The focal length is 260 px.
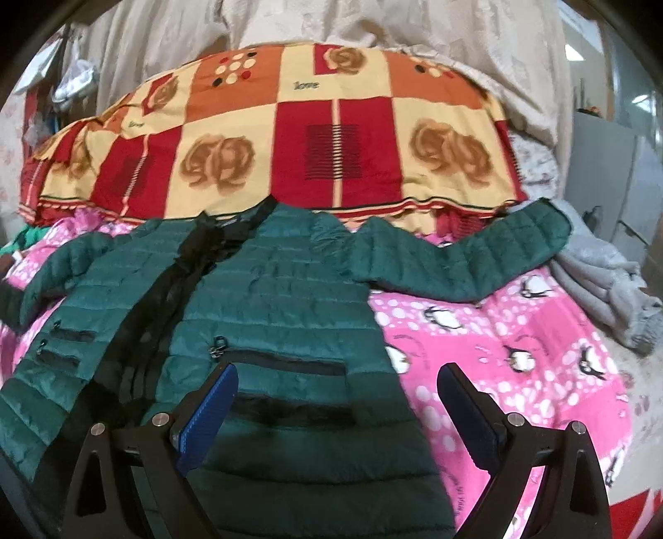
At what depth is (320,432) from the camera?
0.15 metres

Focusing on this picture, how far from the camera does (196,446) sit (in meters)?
0.07

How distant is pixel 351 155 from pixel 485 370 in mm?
456

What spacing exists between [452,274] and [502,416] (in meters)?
0.34

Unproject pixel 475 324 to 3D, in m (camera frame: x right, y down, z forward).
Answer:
(0.188, 0.040, 0.304)

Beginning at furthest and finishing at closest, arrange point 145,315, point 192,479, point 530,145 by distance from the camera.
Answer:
point 530,145 > point 145,315 > point 192,479

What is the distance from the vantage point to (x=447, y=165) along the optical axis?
1.480ft

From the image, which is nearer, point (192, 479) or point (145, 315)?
point (192, 479)

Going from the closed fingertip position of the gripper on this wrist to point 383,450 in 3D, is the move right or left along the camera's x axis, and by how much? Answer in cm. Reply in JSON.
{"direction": "right", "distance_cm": 3.1}

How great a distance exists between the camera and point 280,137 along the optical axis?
1.544 feet

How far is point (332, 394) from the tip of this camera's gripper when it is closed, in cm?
6.7

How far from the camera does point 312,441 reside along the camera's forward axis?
0.15m

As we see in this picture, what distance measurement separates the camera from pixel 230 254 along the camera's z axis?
0.34m

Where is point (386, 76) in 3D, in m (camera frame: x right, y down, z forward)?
(0.125, -0.517, 0.434)

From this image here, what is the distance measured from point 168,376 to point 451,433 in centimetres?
24.0

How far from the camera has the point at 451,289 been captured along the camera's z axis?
0.35 m

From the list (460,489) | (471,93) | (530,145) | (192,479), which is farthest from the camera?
(530,145)

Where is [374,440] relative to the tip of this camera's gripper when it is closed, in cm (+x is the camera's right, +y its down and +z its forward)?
(2.6, 6.2, 2.2)

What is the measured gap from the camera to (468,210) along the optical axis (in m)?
0.43

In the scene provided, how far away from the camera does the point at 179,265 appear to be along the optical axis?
0.30 meters

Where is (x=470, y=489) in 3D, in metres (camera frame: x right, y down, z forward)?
(0.111, 0.157, 0.140)

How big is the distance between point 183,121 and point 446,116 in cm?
65.0

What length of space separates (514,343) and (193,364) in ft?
1.19

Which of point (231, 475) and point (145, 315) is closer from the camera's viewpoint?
point (231, 475)

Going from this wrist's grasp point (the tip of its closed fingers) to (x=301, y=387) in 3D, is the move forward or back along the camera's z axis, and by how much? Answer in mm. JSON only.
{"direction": "forward", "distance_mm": 56}

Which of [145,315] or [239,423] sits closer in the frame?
[239,423]

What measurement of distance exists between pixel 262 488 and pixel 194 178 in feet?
1.97
